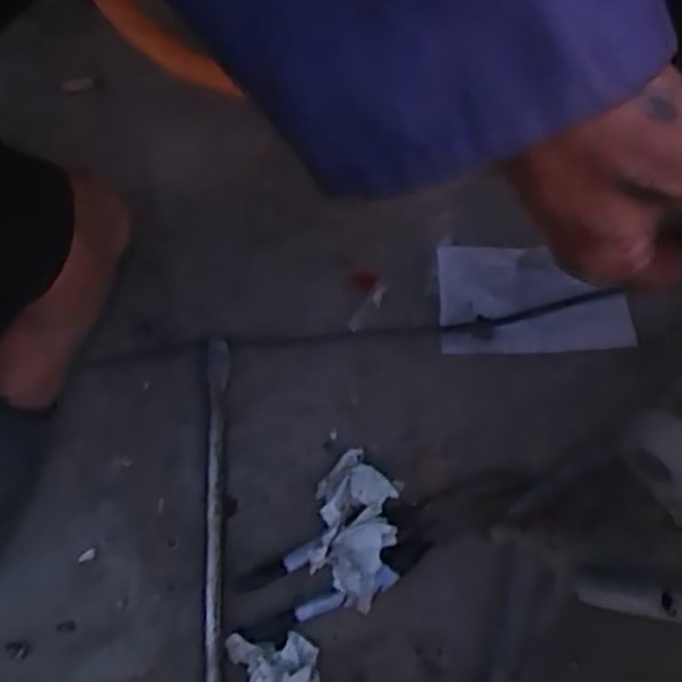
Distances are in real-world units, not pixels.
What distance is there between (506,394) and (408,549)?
131 millimetres

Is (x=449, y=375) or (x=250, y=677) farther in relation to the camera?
(x=449, y=375)

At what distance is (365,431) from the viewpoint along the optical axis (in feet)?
1.856

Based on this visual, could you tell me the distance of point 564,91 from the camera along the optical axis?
0.238m

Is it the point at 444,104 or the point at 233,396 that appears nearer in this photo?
the point at 444,104

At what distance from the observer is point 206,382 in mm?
550

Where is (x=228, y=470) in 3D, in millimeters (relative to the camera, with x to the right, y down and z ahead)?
(-72, 83, 535)

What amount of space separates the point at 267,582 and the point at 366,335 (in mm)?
173

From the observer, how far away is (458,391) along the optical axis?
592 millimetres

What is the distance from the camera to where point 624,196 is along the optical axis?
261mm

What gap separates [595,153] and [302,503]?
35.3 cm

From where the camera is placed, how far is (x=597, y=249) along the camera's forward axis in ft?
0.930

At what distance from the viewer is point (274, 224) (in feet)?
1.969

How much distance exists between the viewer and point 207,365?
1.810 feet

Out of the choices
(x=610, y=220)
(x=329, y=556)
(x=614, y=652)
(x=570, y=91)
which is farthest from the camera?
(x=614, y=652)

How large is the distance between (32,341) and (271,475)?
17.6cm

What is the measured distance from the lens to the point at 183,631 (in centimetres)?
51.7

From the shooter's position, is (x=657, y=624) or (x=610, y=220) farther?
(x=657, y=624)

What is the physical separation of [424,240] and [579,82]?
14.07 inches

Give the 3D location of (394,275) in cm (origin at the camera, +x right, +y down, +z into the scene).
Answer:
(3.7, -4.6, 58.9)

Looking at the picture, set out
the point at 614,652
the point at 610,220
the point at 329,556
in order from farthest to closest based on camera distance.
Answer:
1. the point at 614,652
2. the point at 329,556
3. the point at 610,220

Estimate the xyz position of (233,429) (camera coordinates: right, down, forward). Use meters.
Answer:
(-0.070, 0.057, 0.541)

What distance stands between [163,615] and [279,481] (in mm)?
107
